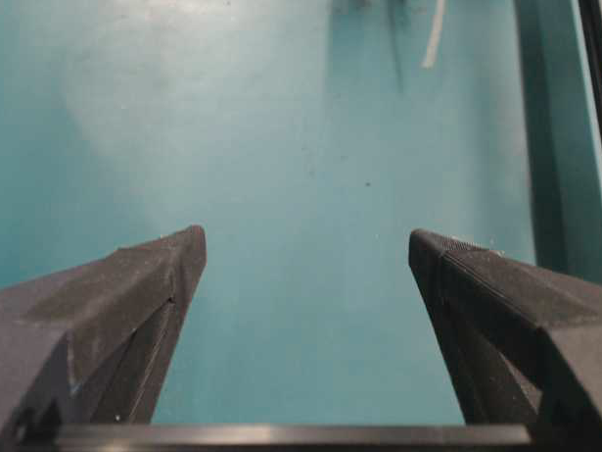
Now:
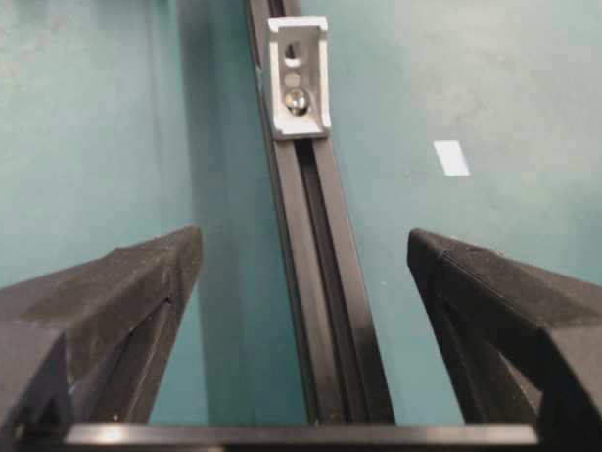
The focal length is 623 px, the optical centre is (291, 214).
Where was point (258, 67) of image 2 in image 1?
out of view
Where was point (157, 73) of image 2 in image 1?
[500, 57]
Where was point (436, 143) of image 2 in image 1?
out of view
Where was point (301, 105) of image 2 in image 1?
out of view
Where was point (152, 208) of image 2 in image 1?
[499, 166]
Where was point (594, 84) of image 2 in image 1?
out of view
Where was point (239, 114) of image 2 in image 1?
[567, 102]
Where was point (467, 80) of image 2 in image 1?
out of view
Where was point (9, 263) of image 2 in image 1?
[395, 188]
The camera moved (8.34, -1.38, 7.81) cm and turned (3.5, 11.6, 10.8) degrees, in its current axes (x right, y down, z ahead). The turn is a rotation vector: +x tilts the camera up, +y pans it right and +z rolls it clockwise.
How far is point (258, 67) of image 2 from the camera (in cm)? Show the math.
Same point in image 1: out of view, so can't triangulate
Depth by eye ≈ 22.7 cm
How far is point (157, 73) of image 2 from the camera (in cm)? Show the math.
Same point in image 1: (500, 57)
Lens distortion: small
Without the rotation = (500, 57) rotated by (-3.5, -11.6, -10.8) degrees = (338, 80)
Disparity in x = 338 - 157 = 181 px
Pixels from centre = 338 - 291 = 47 px
Depth = (focal length · move right - pixels from centre · move ahead) / disparity = (623 · 8.34 - 47 · 7.81) / 181 = (5195.82 - 367.07) / 181 = 4828.75 / 181 = 26.7 cm
